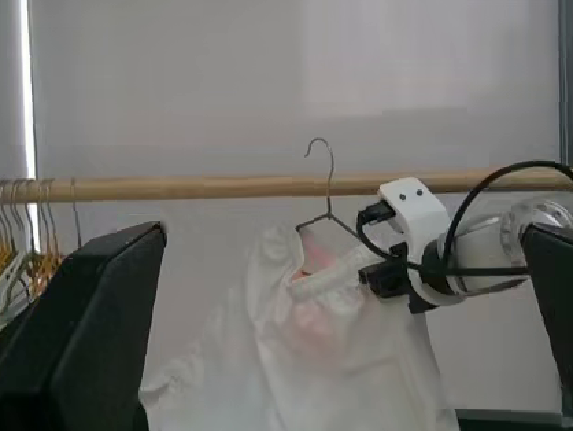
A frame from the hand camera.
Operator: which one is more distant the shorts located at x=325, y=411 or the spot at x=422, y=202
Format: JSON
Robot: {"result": "shorts located at x=325, y=411"}
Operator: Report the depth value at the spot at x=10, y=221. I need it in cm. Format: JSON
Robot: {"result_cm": 70.0}
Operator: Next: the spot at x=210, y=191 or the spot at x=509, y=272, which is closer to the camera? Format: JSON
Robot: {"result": "spot at x=509, y=272"}
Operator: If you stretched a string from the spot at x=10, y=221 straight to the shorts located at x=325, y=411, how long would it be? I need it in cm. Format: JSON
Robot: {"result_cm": 46.3}
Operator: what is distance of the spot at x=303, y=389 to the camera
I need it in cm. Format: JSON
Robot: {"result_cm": 62.5}
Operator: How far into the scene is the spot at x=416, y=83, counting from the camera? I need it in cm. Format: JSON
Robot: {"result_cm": 100.9}
